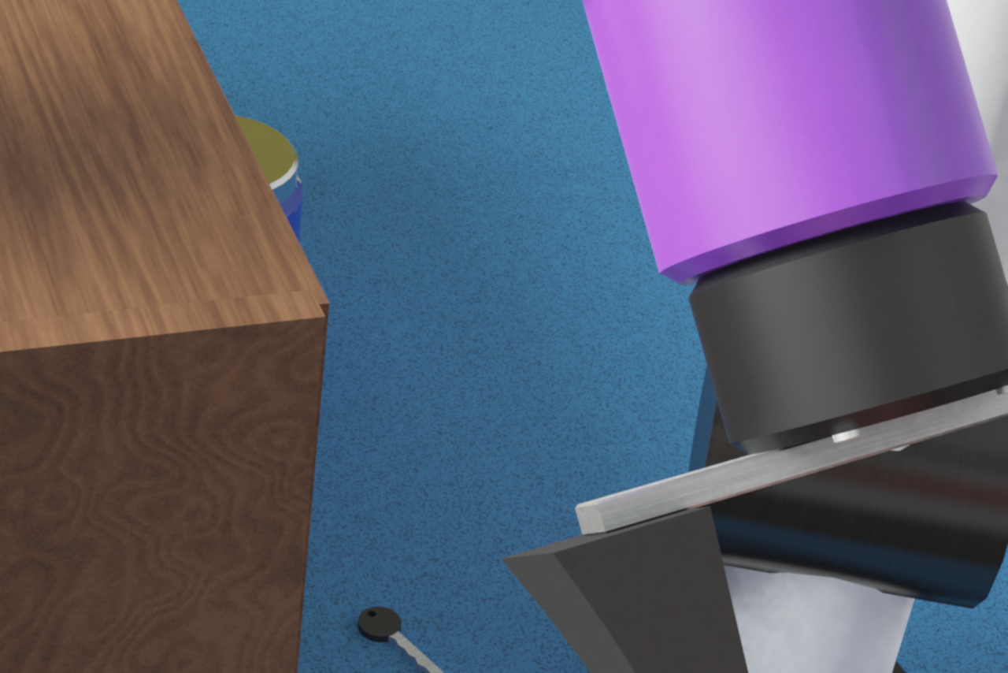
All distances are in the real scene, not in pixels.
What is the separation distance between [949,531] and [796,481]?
0.191ft

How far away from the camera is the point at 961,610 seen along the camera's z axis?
100.7 cm

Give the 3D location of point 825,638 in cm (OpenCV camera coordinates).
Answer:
(12.3, 11.6, 81.4)

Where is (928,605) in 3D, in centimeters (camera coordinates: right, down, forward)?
(20.2, 12.8, 100.7)

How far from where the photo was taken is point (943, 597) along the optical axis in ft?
2.610

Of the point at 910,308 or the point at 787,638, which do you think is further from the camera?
the point at 787,638

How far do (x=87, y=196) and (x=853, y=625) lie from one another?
340 mm

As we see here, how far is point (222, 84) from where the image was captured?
1.337m

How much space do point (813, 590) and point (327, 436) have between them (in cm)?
33.1

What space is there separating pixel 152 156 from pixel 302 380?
4.07 inches

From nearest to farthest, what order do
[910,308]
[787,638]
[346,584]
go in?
1. [910,308]
2. [787,638]
3. [346,584]

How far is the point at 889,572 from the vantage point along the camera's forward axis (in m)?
0.781

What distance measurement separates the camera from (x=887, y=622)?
0.820 metres

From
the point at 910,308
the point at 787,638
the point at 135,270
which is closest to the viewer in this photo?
the point at 910,308

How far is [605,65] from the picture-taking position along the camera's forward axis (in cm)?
40.1

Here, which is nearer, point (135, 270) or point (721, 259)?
point (721, 259)

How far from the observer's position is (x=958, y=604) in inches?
31.59

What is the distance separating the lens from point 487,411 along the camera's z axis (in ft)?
3.577

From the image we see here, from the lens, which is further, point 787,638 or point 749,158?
point 787,638

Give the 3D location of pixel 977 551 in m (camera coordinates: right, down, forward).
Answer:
(0.171, 0.077, 0.766)

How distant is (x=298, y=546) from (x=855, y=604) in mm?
241

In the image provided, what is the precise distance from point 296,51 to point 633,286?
31.8cm

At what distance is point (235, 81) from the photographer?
1342mm
